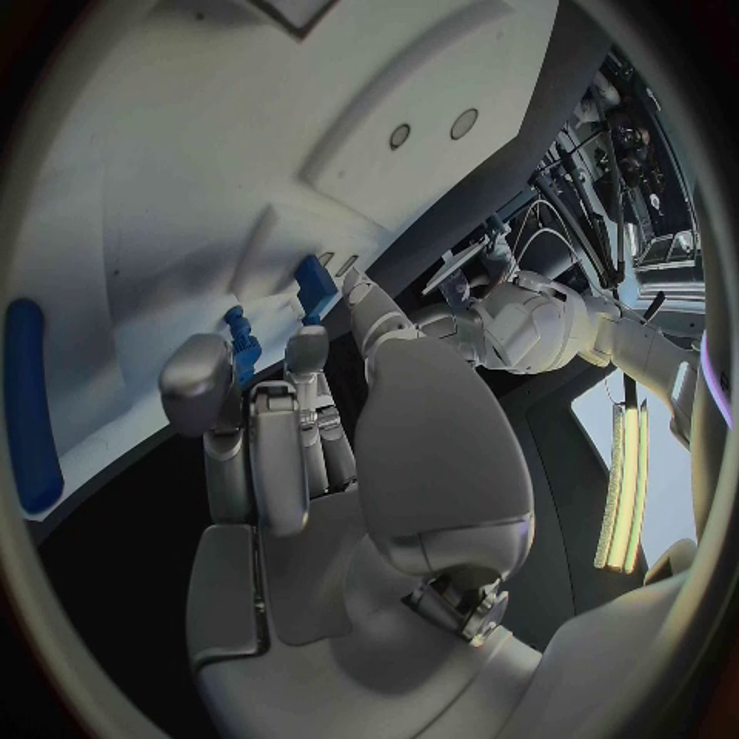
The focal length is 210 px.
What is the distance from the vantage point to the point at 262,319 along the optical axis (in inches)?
6.36

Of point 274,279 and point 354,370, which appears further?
point 354,370

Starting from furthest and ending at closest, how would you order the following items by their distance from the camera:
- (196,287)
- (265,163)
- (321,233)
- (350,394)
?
(350,394), (321,233), (196,287), (265,163)

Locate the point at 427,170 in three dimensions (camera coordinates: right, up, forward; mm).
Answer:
(44, 111, 114)

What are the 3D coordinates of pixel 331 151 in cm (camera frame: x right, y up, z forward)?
(-1.3, 7.2, 6.7)

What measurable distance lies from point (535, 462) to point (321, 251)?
2.339 meters

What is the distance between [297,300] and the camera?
171 millimetres

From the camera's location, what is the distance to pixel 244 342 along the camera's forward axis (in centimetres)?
12.2

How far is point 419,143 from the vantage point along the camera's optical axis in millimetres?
85

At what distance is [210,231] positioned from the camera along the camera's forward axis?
0.063 metres

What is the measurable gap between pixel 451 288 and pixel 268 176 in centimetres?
201.4

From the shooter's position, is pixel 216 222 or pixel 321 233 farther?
pixel 321 233

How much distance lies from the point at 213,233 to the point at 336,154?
0.057m

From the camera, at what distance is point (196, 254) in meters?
0.065

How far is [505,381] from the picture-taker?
8.674 feet

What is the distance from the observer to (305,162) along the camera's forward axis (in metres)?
0.069

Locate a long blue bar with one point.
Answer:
(31, 404)
